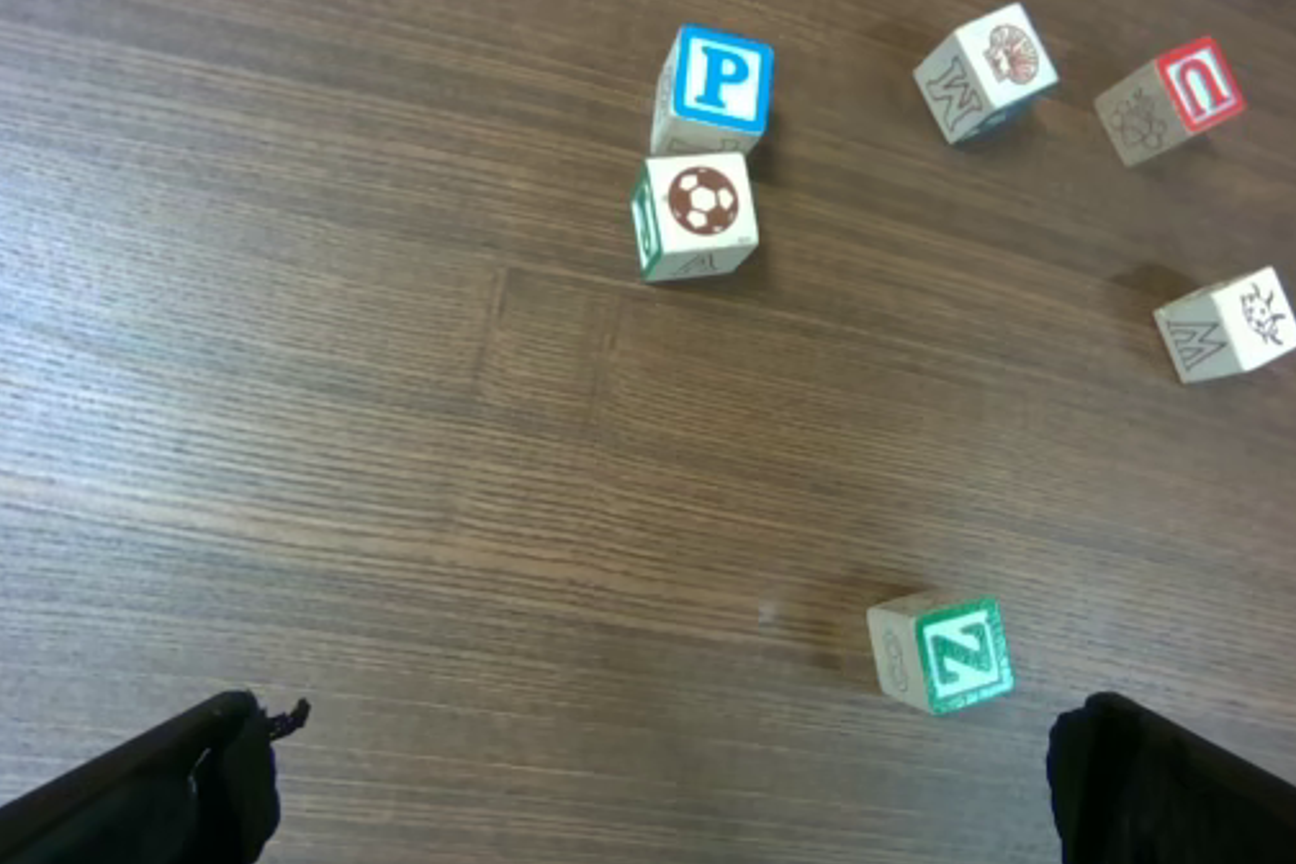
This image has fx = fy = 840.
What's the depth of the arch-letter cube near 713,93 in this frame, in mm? 251 mm
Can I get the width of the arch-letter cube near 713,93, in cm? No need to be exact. 3 cm
